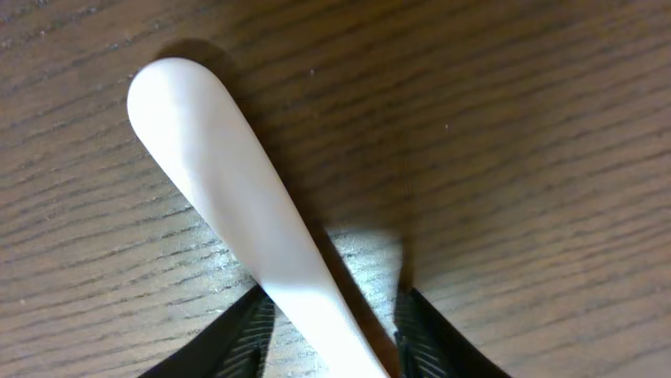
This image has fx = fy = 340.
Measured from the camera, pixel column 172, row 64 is 7 cm away.
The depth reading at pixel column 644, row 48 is 7 cm.
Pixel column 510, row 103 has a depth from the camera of 7 cm.
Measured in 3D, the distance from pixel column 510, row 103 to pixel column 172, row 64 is 7 cm.
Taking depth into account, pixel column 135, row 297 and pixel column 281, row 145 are 6 cm apart.
